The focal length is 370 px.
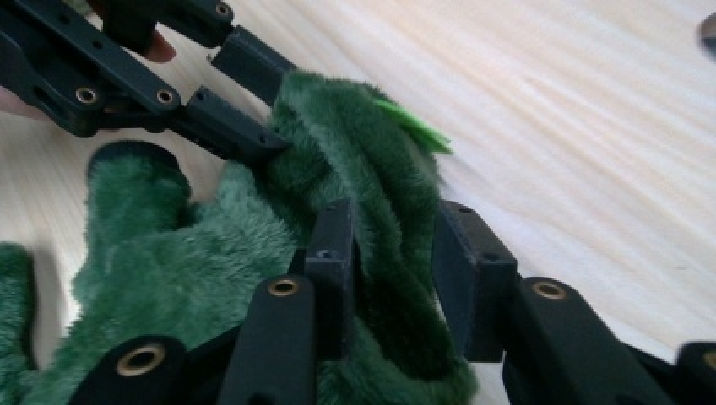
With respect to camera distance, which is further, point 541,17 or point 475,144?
point 541,17

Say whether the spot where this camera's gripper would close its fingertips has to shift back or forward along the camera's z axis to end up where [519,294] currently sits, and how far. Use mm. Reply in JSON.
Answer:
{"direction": "back", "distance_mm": 46}

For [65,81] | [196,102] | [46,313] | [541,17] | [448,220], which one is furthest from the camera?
[541,17]

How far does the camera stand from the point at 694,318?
0.13m

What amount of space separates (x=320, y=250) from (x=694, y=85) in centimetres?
20.5

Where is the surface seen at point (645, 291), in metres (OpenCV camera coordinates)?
(0.108, 0.033, 0.137)

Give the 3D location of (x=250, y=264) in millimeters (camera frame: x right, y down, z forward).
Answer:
(-30, 17, 103)

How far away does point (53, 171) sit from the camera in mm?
193

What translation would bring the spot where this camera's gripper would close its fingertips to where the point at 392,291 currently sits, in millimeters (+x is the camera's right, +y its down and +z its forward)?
(0, 17, -16)

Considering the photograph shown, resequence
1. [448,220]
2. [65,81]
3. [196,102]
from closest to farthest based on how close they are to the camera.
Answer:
[448,220], [65,81], [196,102]

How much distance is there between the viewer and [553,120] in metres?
0.17

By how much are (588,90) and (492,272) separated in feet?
0.51

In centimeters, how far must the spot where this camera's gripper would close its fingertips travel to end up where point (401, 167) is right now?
2.0

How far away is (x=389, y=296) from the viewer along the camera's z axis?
97 mm

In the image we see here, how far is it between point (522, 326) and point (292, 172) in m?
0.10

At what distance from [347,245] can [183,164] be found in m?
0.14

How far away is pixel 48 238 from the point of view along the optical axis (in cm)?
17.5

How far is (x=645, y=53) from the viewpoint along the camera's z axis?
0.18 meters

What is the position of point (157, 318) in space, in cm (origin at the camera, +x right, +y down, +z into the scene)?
(-5.3, 3.1, 9.8)

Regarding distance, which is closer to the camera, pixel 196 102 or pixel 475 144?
pixel 196 102

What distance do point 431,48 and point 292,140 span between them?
10.5 centimetres

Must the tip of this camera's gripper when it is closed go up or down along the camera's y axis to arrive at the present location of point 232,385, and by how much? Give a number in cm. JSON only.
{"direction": "down", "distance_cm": 1.7}

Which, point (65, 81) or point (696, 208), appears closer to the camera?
point (65, 81)

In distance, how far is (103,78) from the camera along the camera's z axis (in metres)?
0.12

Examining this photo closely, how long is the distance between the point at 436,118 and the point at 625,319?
0.371ft

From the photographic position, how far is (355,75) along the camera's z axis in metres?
0.20

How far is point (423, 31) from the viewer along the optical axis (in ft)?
0.68
